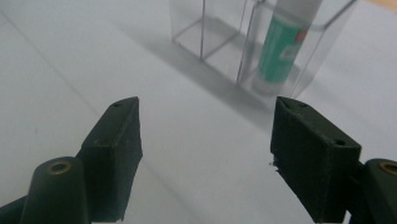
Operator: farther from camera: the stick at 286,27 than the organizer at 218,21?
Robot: No.
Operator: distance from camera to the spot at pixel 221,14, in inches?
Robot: Around 7.8in.
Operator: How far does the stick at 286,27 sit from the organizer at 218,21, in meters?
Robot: Around 0.057m.
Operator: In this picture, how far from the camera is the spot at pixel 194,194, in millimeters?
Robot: Around 185mm.
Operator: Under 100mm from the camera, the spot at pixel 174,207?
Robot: No.
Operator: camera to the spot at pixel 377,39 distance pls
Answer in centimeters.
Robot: Around 27.6cm.
